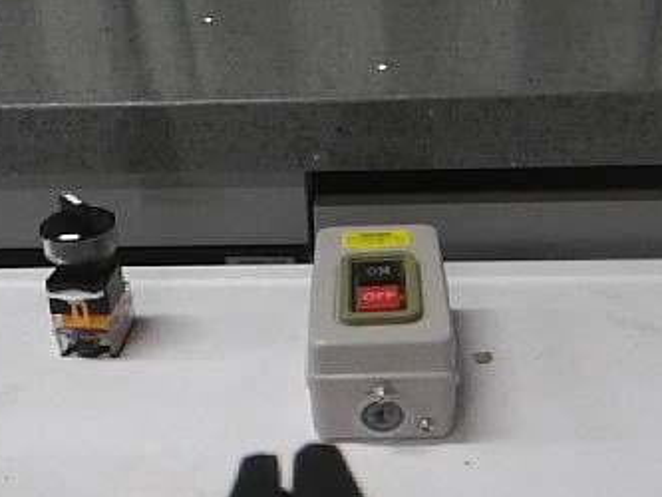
What distance is point (287,267) from the camera at? Measure in centimeters. No need to be exact. Just the number.
53
Is point (386,76) nearer the camera than point (348,372), or is it the reverse?
point (348,372)
Measure the straight-line distance from point (287,267) to point (18,394). Measure in centimeters. No need to be exact. Just the number.
16
How far do you reckon point (348,372) is from point (641,418)? Measure in centimeters. No need to be exact. Just the number.
12
Does point (40,476) sit beyond the 28cm mark from the camera?
yes
